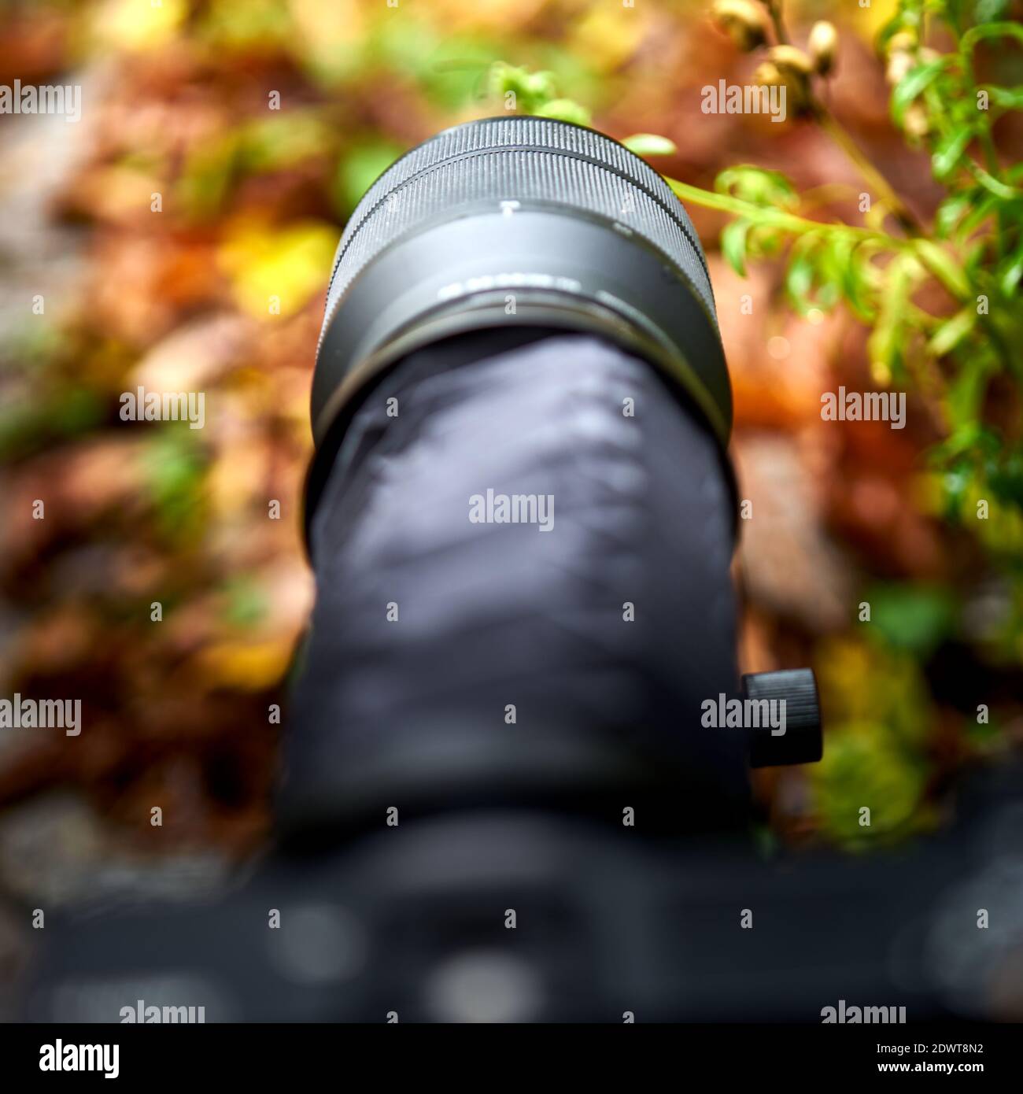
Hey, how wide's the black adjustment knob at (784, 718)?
1.9cm.

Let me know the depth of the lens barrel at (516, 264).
42.0cm.

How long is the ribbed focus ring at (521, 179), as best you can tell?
8.2cm.

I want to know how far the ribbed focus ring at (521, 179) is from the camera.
44.5cm.

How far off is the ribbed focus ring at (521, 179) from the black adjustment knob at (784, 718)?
15.4cm.

